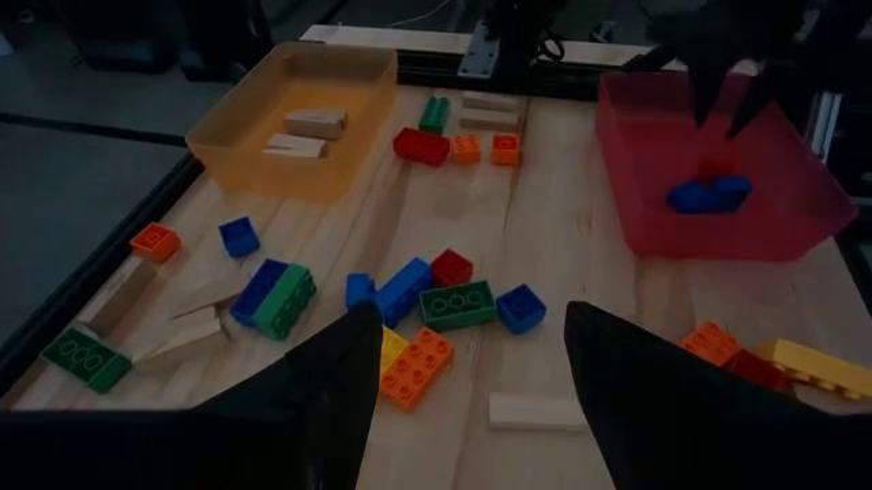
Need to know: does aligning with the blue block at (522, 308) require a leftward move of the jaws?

no

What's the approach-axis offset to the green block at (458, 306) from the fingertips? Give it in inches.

around 9.9 inches

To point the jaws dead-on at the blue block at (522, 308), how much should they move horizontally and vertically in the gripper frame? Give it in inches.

right 2.4 inches, down 5.0 inches

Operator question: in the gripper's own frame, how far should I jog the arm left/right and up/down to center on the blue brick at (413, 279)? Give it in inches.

left 1.3 inches, down 4.2 inches

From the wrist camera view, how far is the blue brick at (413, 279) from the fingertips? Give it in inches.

around 11.3 inches

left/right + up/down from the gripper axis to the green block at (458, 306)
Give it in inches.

right 0.2 inches, down 4.9 inches

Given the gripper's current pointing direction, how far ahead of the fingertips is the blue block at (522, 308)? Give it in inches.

around 9.8 inches

